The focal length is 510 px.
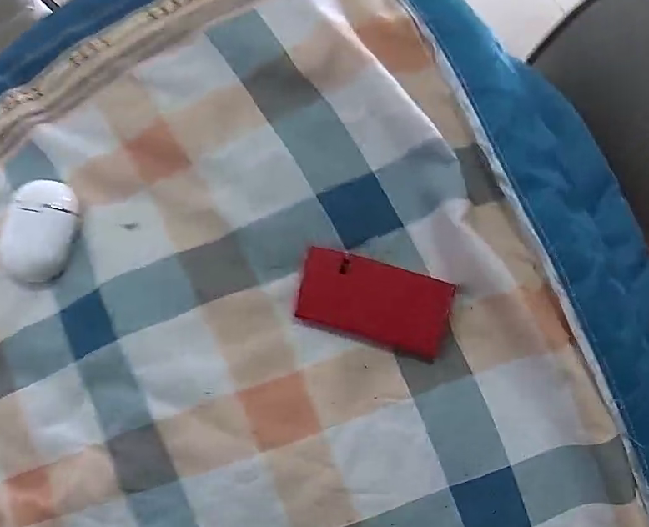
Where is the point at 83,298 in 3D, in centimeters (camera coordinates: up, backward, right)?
(-1.3, -24.3, -12.2)

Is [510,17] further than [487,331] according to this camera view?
Yes

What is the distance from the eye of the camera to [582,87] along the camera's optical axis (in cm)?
27.4

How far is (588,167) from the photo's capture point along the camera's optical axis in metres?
0.235

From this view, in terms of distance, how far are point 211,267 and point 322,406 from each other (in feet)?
0.274

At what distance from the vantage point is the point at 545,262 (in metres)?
0.214

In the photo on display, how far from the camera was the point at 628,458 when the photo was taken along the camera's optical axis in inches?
7.69

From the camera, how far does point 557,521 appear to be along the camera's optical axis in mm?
194

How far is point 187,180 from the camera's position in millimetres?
250

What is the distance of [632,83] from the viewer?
0.843 ft

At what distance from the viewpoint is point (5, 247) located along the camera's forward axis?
243mm

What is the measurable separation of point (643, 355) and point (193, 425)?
0.215 metres

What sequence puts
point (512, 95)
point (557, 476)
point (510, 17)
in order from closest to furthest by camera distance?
1. point (557, 476)
2. point (512, 95)
3. point (510, 17)

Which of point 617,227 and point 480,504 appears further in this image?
point 617,227

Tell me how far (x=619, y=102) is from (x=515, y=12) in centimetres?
111.9

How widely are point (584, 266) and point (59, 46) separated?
1.025 feet

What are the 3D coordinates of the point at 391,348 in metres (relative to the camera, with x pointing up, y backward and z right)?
(-0.037, -0.224, 0.030)

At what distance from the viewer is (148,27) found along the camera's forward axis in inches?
10.32

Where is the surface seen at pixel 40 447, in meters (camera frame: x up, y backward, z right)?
(-0.089, -0.225, -0.148)

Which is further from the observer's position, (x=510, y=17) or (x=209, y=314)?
(x=510, y=17)

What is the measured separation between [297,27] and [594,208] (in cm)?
16.8

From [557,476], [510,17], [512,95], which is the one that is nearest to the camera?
[557,476]

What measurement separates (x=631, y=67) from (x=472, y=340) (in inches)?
8.01
